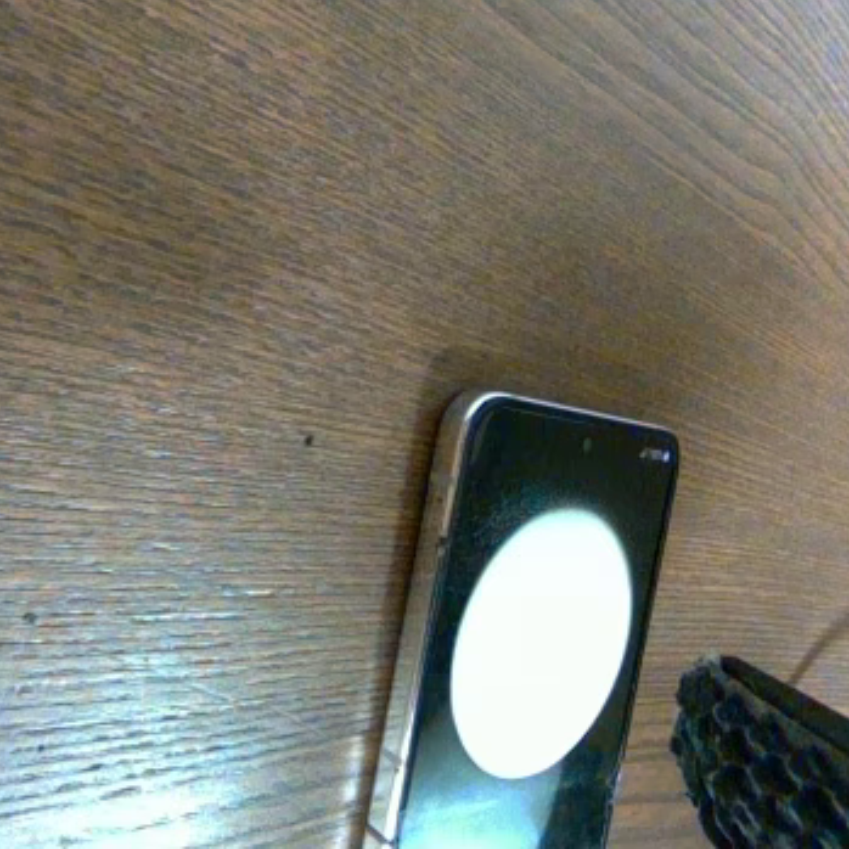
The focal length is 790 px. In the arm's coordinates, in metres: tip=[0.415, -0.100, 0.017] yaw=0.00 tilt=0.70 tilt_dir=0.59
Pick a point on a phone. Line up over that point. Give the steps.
Phone: at (550, 475)
Where the gripper would land: (201, 616)
Gap right in the picture ≈ 0.070 m
Gap up in the picture ≈ 0.017 m
Picture right, in the arm's axes = (cos(yaw), sin(yaw)) = (cos(0.00), sin(0.00)) = (1.000, 0.000)
Picture up, in the arm's axes = (-sin(yaw), cos(yaw)) = (0.000, 1.000)
Move = gap right * picture right + gap up * picture up = 0.070 * (1.000, 0.000) + 0.017 * (0.000, 1.000) = (0.070, 0.017) m
Target = tip + move = (0.415, -0.100) + (0.070, 0.017) = (0.485, -0.083) m
Distance to move = sqrt(0.070^2 + 0.017^2) = 0.072 m
Already lined up (within 0.02 m)? 0.072 >= 0.02, so no
